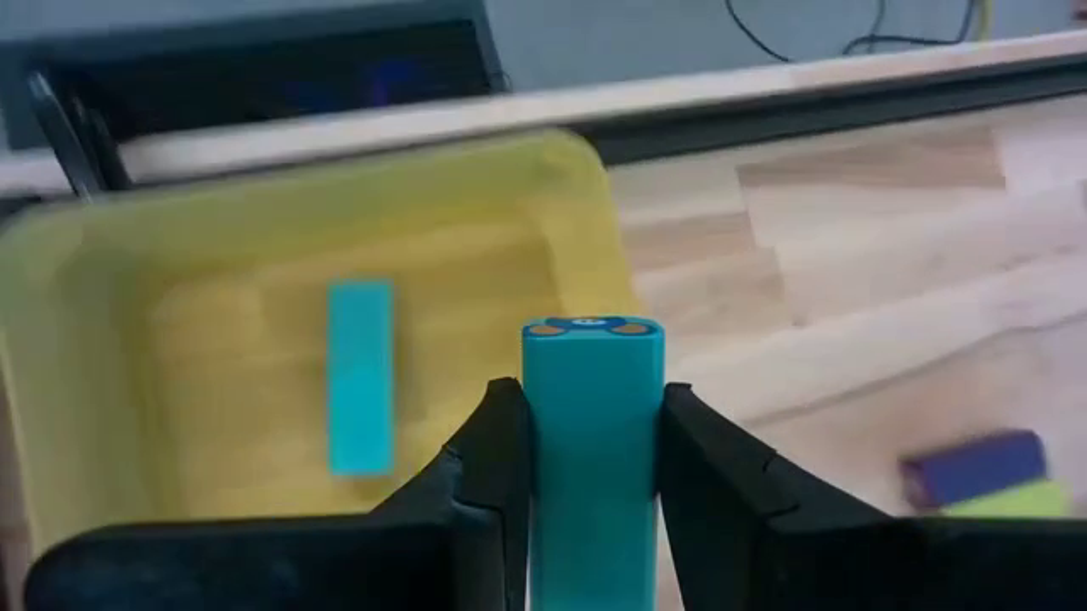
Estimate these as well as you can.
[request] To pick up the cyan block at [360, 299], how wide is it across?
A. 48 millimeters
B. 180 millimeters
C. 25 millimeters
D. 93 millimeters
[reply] C. 25 millimeters
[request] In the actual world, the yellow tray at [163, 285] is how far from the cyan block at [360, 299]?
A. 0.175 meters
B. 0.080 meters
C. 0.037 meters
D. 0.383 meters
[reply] B. 0.080 meters
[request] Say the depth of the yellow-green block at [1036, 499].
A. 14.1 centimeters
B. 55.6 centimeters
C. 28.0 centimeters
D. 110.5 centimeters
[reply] C. 28.0 centimeters
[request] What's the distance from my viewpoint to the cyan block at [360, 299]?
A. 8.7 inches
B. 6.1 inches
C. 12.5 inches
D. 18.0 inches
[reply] A. 8.7 inches
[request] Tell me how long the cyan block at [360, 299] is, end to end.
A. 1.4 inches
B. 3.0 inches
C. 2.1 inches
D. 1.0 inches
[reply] B. 3.0 inches
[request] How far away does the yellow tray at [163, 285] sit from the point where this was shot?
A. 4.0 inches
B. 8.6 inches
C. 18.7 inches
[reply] B. 8.6 inches
